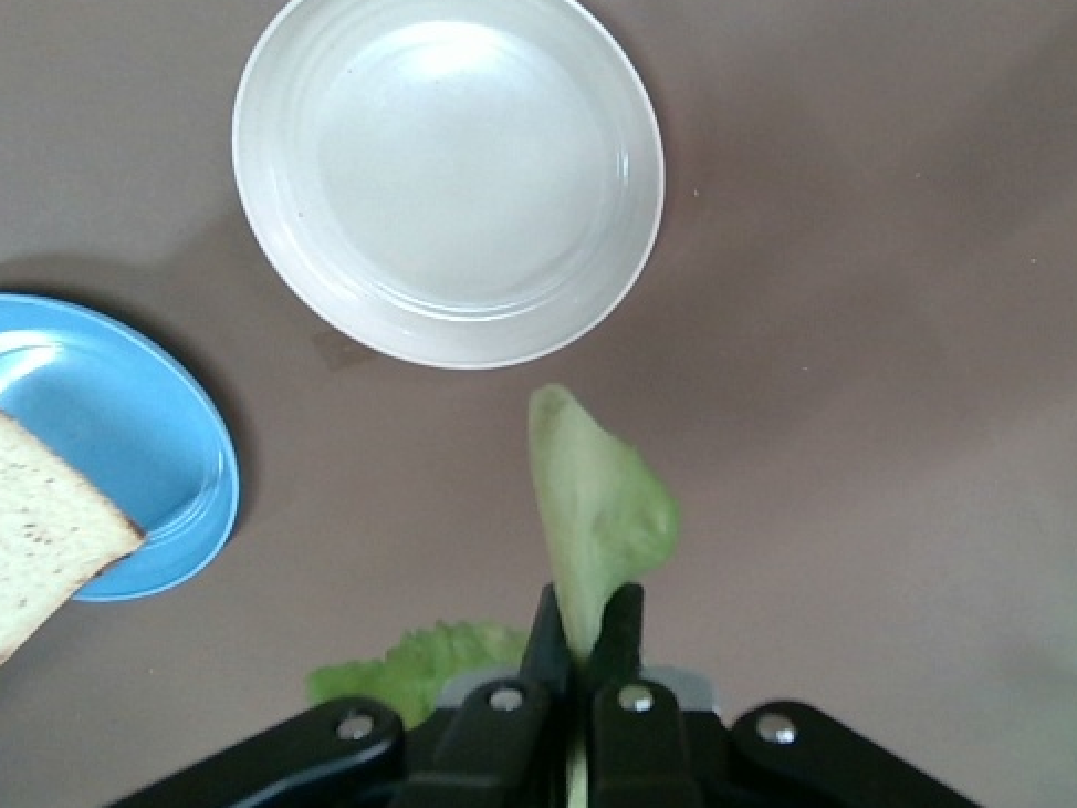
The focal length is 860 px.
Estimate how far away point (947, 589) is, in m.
0.546
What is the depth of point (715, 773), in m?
0.109
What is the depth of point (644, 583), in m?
0.537
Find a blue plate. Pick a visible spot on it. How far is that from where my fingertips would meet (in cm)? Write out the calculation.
Where the fingertips would meet: at (597, 636), depth ~ 16.4 cm
Blue plate: at (85, 381), depth ~ 45.6 cm
Forward = object depth - fingertip depth = 45.6 - 16.4 = 29.2 cm
Right of the fingertips ~ -29.5 cm
Down from the fingertips ~ -2.9 cm
Straight-line distance = sqrt(forward**2 + right**2 + down**2) = sqrt(29.2**2 + (-29.5)**2 + (-2.9)**2) = 41.6 cm
